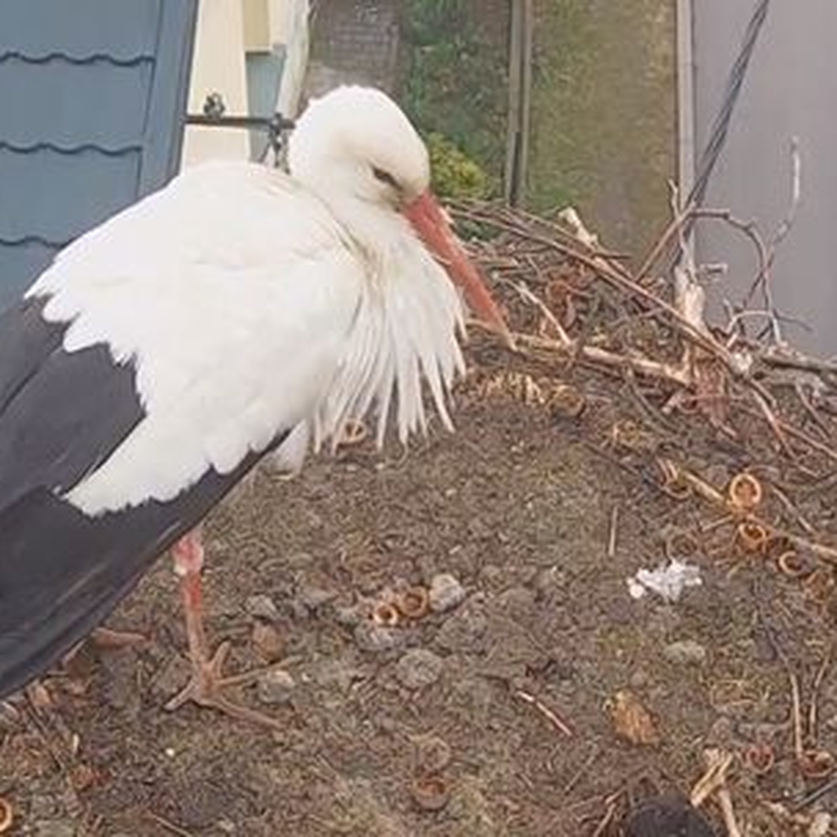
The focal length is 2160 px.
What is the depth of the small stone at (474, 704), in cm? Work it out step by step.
Edge pixels: (481, 677), (481, 726)
Actual size ≈ 4.5 cm
Size in the image = 726 - 677 = 49 px
Distance from the camera = focal length · actual size / size in the image = 2160 · 4.5 / 49 = 198.4 cm
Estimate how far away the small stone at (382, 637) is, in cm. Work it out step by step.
Edge pixels: (353, 632), (405, 643)
Actual size ≈ 5.0 cm
Size in the image = √((405 - 353)² + (643 - 632)²) = 53 px
Distance from the camera = focal length · actual size / size in the image = 2160 · 5.0 / 53 = 203.8 cm
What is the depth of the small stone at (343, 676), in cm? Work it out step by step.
Edge pixels: (309, 670), (368, 678)
Actual size ≈ 5.6 cm
Size in the image = √((368 - 309)² + (678 - 670)²) = 60 px
Distance from the camera = focal length · actual size / size in the image = 2160 · 5.6 / 60 = 201.6 cm
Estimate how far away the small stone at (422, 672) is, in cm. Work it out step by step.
Edge pixels: (394, 669), (443, 669)
Actual size ≈ 4.5 cm
Size in the image = 443 - 394 = 49 px
Distance from the camera = focal length · actual size / size in the image = 2160 · 4.5 / 49 = 198.4 cm
